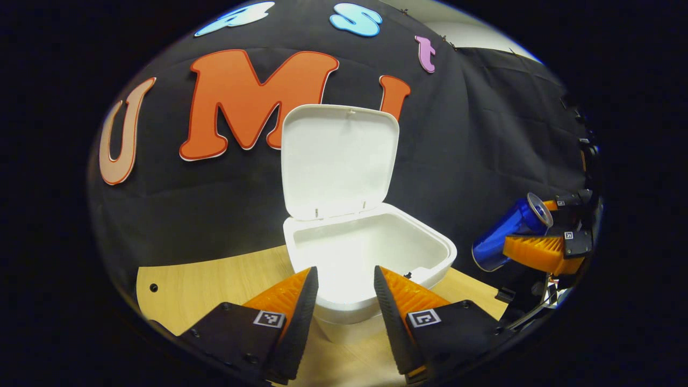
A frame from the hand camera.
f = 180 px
<question>Give the 3D distance separating the white desktop garbage bin near x=371, y=252 and the spot at pixel x=315, y=189. Use inches. Reply in plain English.</question>
<answer>Close to 8.4 inches.</answer>
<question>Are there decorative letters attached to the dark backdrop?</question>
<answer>Yes, there are.</answer>
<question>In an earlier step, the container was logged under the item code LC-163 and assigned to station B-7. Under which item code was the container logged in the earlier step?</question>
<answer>LC-163</answer>
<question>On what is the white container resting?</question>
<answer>The white container is resting on a light wooden surface.</answer>
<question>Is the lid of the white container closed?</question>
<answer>No, the lid of the white container is open.</answer>
